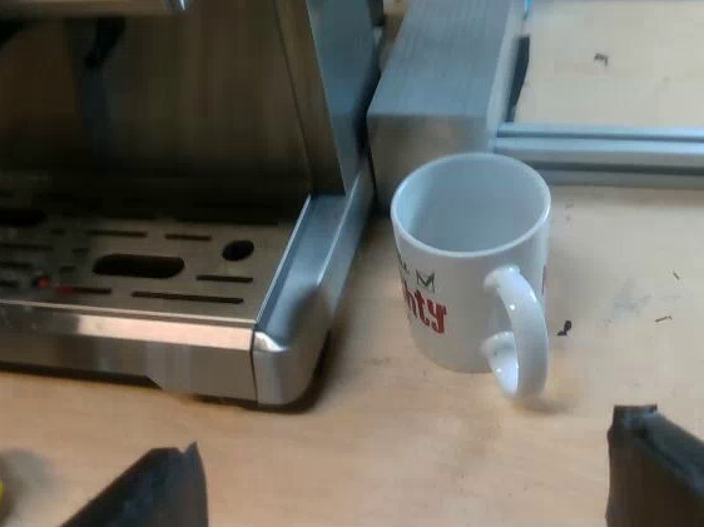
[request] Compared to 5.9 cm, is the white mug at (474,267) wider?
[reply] yes
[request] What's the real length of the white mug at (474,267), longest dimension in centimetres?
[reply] 12.2
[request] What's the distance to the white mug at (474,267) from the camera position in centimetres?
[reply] 36.9
